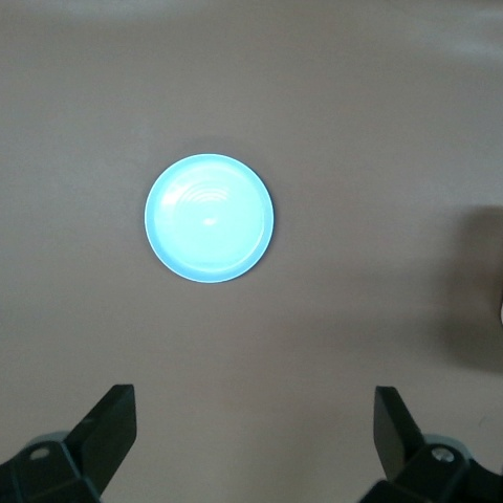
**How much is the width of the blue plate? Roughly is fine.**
0.18 m.

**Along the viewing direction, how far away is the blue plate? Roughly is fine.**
0.60 m.

